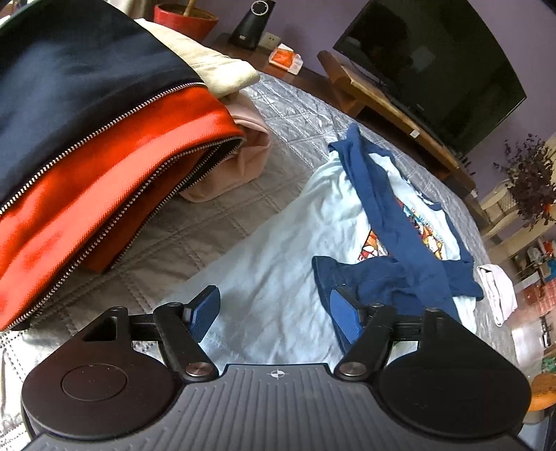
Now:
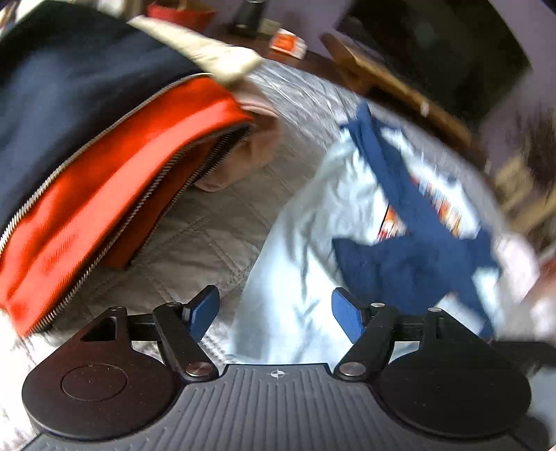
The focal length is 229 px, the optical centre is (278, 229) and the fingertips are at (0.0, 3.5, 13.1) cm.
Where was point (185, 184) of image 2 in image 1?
[171, 192]
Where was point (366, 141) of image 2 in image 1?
[354, 162]
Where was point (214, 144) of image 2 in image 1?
[203, 155]
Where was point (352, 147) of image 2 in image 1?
[339, 167]
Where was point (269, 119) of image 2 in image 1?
[260, 135]
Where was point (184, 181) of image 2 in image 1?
[171, 189]
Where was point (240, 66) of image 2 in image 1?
[237, 79]
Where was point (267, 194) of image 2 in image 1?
[250, 210]
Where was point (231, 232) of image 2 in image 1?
[212, 245]
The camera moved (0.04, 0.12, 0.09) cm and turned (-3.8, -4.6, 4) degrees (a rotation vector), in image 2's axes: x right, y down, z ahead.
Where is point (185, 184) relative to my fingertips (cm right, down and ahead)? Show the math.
Same point in image 1: (171, 192)
Lens distortion: small
With the camera's turn undone = (171, 192) rotated by (3.8, 4.6, -4) degrees = (189, 185)
Shift in x = 189 - 185 = 4 px, too small to triangulate
Depth ≈ 15.1 cm
Right of the camera ≈ -6.6 cm
Down from the camera ≈ -3.2 cm
From the fingertips = (right, down, depth) - fingertips = (-6.6, -3.2, 15.1) - (0.0, 3.5, 13.1) = (-6.6, -6.7, 2.0) cm
Between the fingers? no
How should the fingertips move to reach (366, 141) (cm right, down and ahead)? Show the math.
Same point in image 1: (354, 162)
Lens distortion: too large to triangulate
Depth ≈ 28.4 cm
Right of the camera ≈ 12.2 cm
Down from the camera ≈ -12.2 cm
From the fingertips = (right, down, depth) - fingertips = (12.2, -12.2, 28.4) - (0.0, 3.5, 13.1) = (12.2, -15.7, 15.3) cm
Between the fingers? no
